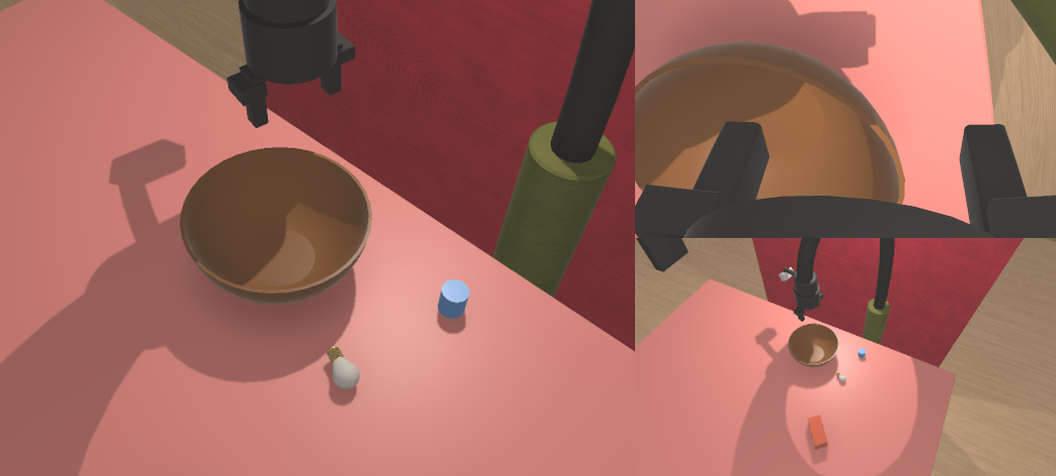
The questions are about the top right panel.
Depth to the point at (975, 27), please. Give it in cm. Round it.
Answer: about 21 centimetres
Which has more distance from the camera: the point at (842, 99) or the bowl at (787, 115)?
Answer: the bowl at (787, 115)
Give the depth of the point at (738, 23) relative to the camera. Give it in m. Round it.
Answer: about 0.22 metres
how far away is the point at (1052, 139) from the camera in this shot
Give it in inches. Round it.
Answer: about 45 inches
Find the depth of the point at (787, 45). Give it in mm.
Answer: about 228 millimetres
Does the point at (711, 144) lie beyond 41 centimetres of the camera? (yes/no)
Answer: no
